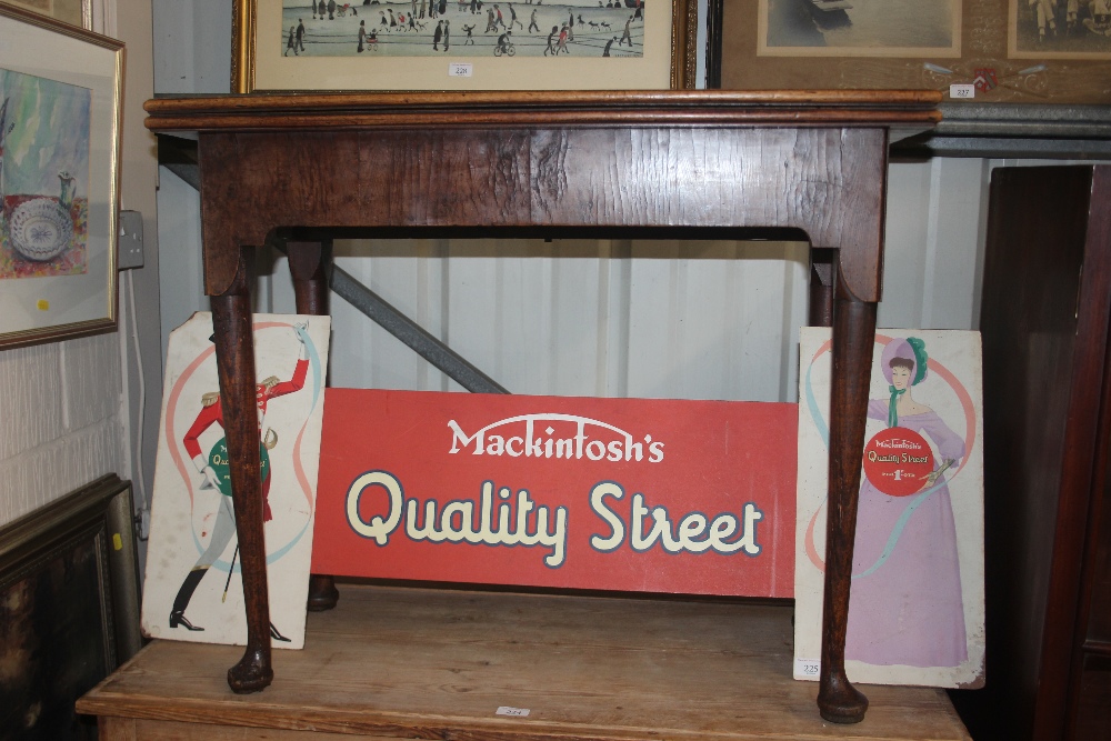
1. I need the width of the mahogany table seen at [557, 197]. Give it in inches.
Best guess: 29 in.
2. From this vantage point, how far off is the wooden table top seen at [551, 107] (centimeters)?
That's 139 cm.
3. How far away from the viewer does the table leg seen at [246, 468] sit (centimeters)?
153 cm or so.
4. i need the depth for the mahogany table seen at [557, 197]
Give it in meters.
It's about 1.41 m away.
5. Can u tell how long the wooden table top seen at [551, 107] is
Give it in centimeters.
Maybe 83 cm.
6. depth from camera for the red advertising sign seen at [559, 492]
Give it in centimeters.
The red advertising sign seen at [559, 492] sits about 174 cm away.
